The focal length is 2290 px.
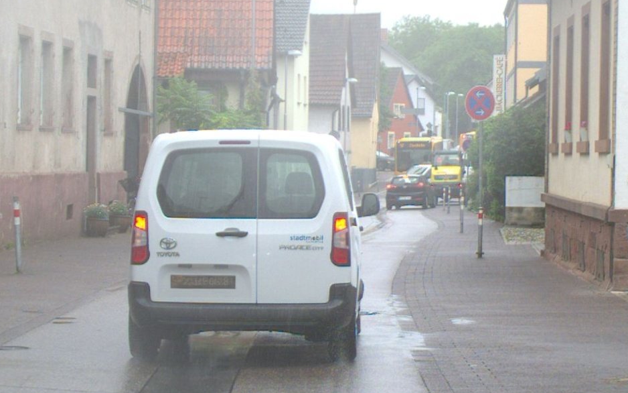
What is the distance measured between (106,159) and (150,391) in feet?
91.1

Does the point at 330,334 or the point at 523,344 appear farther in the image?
the point at 523,344

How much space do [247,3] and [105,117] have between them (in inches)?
861

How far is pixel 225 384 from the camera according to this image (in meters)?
17.1

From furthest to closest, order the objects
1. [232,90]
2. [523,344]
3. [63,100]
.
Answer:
[232,90]
[63,100]
[523,344]

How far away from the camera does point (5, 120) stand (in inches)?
1394

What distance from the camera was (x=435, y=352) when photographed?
62.3ft

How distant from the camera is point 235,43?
6518 cm

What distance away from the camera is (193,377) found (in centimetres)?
1718

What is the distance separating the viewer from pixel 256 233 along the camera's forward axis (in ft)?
56.0

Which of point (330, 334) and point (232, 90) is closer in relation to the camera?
point (330, 334)

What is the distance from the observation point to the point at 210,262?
17.1 metres

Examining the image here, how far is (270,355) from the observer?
17143mm

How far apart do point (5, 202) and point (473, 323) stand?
14.2 metres

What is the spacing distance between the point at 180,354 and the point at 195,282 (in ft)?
2.04

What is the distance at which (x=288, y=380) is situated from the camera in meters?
16.8

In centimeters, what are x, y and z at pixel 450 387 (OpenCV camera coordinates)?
(97, 134, 1625)

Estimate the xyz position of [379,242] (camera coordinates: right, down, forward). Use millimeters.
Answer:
(491, 341, 17267)

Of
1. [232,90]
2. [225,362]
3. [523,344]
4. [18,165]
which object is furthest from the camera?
[232,90]

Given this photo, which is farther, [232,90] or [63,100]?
[232,90]

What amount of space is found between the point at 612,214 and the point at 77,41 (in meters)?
14.6

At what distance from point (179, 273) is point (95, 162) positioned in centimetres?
2663

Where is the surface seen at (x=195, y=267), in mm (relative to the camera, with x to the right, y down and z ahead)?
(-883, 523, 17112)
